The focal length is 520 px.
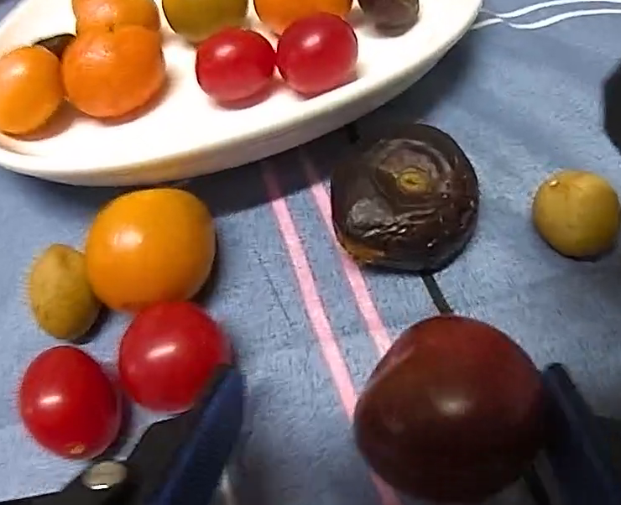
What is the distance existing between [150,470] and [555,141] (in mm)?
162

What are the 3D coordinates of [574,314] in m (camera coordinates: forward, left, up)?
(0.129, -0.073, -0.018)

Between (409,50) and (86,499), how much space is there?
7.71 inches

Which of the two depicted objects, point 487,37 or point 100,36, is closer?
point 100,36

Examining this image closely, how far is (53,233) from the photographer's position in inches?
7.04

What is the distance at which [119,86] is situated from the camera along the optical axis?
0.184 m

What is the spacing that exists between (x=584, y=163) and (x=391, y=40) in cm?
10.0

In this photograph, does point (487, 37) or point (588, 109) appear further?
point (487, 37)

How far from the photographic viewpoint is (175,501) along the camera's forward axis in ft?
0.247

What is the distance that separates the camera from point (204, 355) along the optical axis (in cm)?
12.4

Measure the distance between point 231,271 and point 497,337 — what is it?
0.284ft

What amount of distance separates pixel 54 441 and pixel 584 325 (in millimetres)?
145

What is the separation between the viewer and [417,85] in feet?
0.635

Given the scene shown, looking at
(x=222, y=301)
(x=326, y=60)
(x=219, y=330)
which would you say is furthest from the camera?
(x=326, y=60)

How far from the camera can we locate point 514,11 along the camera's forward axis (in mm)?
221

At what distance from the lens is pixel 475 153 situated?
0.551ft

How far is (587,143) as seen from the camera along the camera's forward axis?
16.3 cm

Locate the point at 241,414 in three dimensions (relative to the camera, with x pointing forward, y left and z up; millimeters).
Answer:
(110, 16, -36)

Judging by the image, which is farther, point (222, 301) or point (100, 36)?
point (100, 36)

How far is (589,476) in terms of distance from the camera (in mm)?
72

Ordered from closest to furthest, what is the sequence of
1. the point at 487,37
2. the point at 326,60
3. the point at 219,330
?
the point at 219,330 < the point at 326,60 < the point at 487,37

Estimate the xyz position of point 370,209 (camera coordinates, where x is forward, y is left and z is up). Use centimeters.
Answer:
(13.8, -1.6, 1.2)
